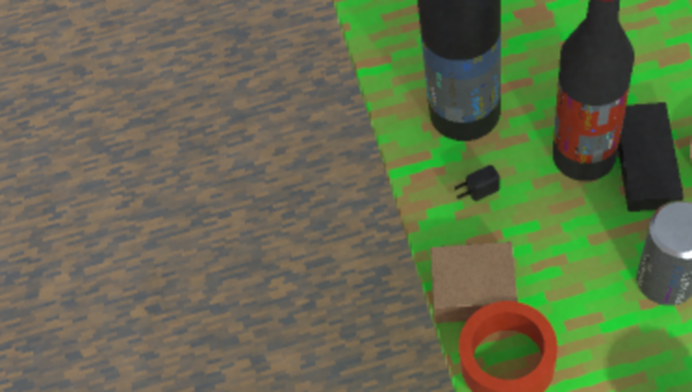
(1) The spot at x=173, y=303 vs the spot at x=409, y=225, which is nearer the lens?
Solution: The spot at x=409, y=225 is nearer the lens.
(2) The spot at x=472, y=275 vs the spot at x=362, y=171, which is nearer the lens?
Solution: The spot at x=472, y=275 is nearer the lens.
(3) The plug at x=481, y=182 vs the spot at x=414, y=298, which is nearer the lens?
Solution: The plug at x=481, y=182 is nearer the lens.
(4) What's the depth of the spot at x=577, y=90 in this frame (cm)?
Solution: 105.1 centimetres.
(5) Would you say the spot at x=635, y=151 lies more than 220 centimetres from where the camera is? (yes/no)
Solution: No
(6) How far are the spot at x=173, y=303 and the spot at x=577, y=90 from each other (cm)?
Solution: About 114.9 centimetres, straight-line.
